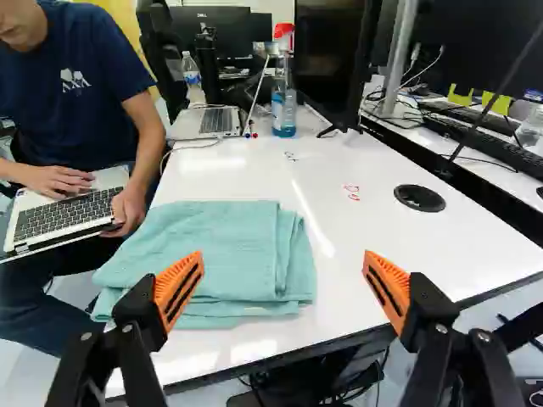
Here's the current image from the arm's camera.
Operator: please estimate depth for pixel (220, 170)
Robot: Approximately 464 millimetres.
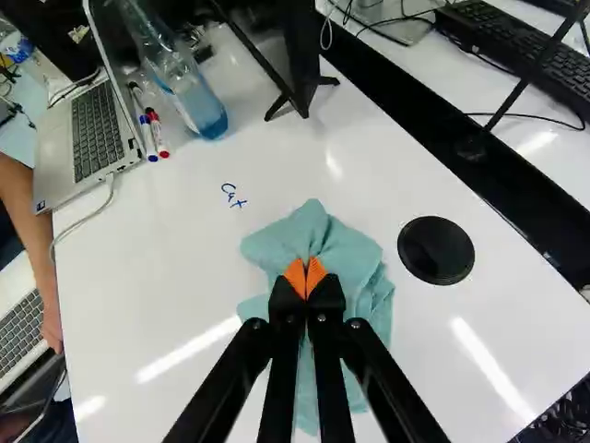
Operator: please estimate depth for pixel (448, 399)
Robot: Approximately 213 millimetres.
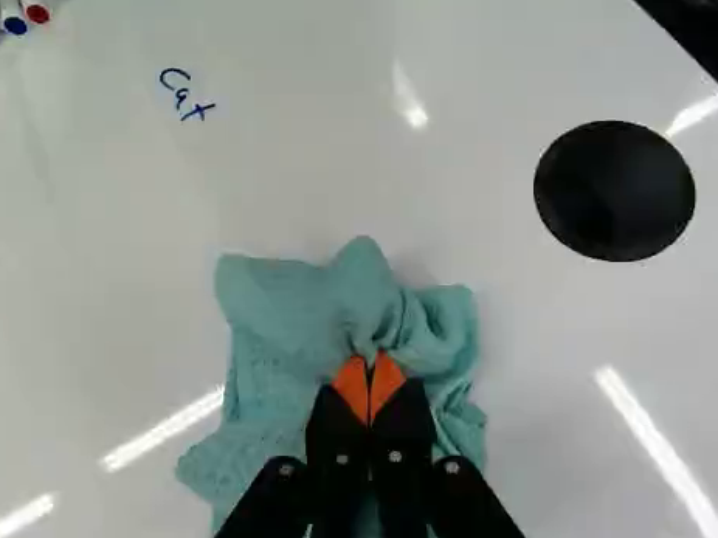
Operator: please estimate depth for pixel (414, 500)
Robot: Approximately 104 millimetres.
